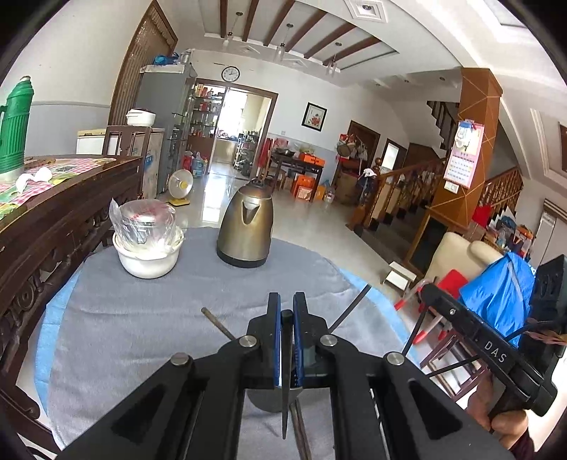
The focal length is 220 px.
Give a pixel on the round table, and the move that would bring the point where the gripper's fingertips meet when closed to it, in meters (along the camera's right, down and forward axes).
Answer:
(149,311), offset (-0.260, 0.101, 0.220)

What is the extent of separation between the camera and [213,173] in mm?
4110

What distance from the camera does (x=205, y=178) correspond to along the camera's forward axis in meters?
3.73

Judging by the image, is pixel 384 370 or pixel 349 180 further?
pixel 349 180

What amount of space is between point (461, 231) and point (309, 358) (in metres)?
2.29

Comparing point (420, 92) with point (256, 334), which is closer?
point (256, 334)

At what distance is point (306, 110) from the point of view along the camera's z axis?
395.7cm

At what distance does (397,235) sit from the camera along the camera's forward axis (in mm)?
2698

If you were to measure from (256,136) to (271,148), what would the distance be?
628mm

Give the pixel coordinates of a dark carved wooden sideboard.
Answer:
(67, 212)

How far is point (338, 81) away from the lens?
11.501 feet

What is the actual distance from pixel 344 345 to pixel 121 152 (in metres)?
1.66

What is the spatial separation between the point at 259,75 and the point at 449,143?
14.449ft

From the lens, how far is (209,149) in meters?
3.97

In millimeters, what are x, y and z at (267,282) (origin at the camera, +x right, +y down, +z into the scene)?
(-39, 103, 557)

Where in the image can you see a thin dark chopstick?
[286, 354]

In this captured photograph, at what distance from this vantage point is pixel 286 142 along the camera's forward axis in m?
4.16

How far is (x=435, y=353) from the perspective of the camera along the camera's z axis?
0.95m

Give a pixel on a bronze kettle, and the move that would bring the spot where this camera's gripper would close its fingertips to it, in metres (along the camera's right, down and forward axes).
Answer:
[246,230], offset (-0.091, -0.065, 0.415)

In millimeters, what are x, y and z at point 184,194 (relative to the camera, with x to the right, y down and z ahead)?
(-1131, -550, 2280)

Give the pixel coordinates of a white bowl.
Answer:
[149,257]

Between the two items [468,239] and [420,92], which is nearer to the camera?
[468,239]
